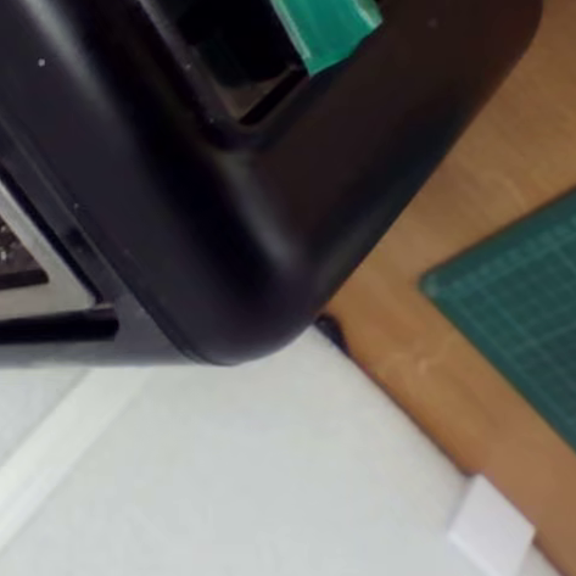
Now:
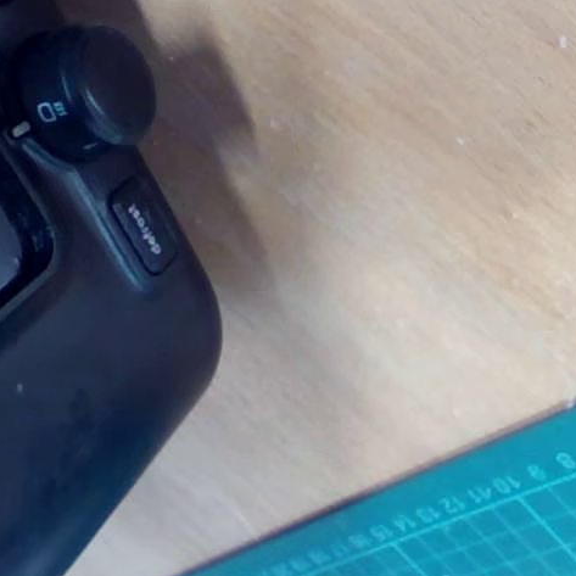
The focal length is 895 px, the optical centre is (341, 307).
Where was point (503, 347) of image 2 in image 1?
out of view
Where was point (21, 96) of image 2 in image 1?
out of view
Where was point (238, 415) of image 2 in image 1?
[527, 100]
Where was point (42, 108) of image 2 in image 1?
out of view
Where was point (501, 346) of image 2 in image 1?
out of view
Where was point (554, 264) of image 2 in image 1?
out of view
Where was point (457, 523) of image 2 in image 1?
out of view
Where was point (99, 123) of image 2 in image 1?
out of view
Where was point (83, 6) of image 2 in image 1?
out of view
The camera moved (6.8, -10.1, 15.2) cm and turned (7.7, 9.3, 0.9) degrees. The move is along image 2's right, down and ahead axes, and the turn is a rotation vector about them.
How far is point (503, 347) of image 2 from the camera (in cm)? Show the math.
In image 1: out of view, so can't triangulate
Depth ≈ 33.2 cm
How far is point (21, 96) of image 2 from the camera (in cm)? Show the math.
In image 1: out of view, so can't triangulate
Depth ≈ 25.4 cm
